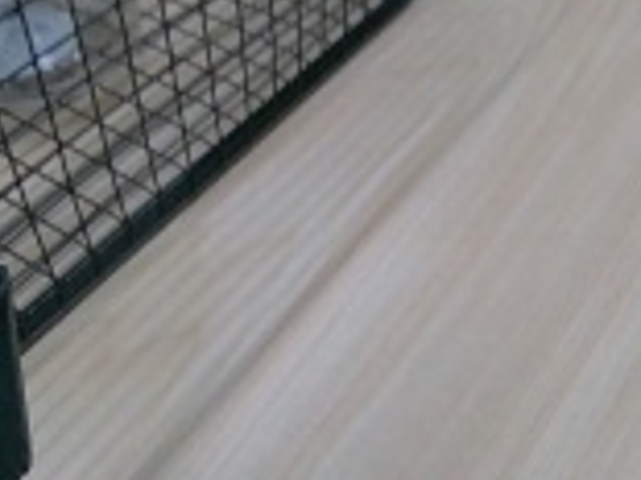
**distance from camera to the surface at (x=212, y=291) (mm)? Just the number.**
249

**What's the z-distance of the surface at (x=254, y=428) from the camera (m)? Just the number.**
0.220

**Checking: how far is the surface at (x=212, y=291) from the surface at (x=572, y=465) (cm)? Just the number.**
10.5

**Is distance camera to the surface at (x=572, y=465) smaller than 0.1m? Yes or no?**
No

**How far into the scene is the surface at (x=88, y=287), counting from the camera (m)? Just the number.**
0.247

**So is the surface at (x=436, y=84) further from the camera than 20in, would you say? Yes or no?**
No

